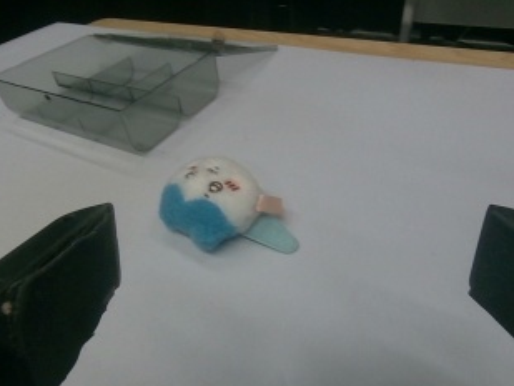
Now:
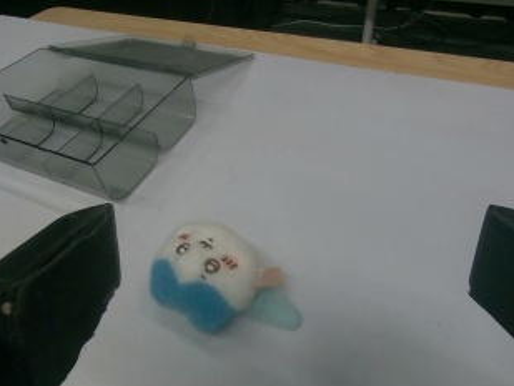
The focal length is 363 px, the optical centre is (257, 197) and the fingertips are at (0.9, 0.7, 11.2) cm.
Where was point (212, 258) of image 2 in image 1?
[216, 181]
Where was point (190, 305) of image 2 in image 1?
[192, 220]
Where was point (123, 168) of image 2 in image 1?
[148, 129]
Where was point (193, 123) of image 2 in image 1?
[215, 98]
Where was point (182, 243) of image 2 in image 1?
[191, 171]
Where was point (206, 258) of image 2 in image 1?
[211, 181]
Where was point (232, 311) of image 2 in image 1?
[230, 227]
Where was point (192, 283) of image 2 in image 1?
[196, 200]
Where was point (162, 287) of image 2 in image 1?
[169, 205]
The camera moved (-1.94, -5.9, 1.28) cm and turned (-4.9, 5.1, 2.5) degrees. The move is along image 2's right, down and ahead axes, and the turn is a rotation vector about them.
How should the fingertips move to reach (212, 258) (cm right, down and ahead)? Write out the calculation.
In image 1: (216, 181)
Lens distortion: small
Corrected for the turn = (216, 181) rotated by (4.9, -5.1, -2.5) degrees = (181, 152)
Parallax in y = 152 − 258 = -106 px
Pixels from centre = 152 − 197 = -45 px
Depth = (focal length × move down − pixels from centre × move ahead) / parallax = (363 × (-5.9) − (-45) × 1.28) / (-106) = (-2141.7 − (-57.6)) / (-106) = -2084.1 / (-106) = 19.7 cm
Right of the camera = (x − centre x) × depth / focal length = (212 − 257) × 19.7 / 363 = -2.4 cm
Down from the camera = (y − centre y) × depth / focal length = (258 − 197) × 19.7 / 363 = 3.3 cm
Offset = (right, down, depth) − fingertips = (-2.4, 3.3, 19.7) − (0.9, 0.7, 11.2) = (-3.3, 2.6, 8.5) cm
Would closing now pinch that exact spot? no
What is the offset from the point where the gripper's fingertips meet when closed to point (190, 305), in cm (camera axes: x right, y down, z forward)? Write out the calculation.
In image 1: (192, 220)
Lens distortion: small
Corrected for the turn = (192, 220) rotated by (4.9, -5.1, -2.5) degrees = (159, 193)
Parallax in y = 193 − 305 = -112 px
Pixels from centre = 193 − 197 = -4 px
Depth = (focal length × move down − pixels from centre × move ahead) / parallax = (363 × (-5.9) − (-4) × 1.28) / (-112) = (-2141.7 − (-5.12)) / (-112) = -2136.58 / (-112) = 19.1 cm
Right of the camera = (x − centre x) × depth / focal length = (190 − 257) × 19.1 / 363 = -3.5 cm
Down from the camera = (y − centre y) × depth / focal length = (305 − 197) × 19.1 / 363 = 5.7 cm
Offset = (right, down, depth) − fingertips = (-3.5, 5.7, 19.1) − (0.9, 0.7, 11.2) = (-4.4, 5.0, 7.9) cm
Would closing now pinch that exact spot? no
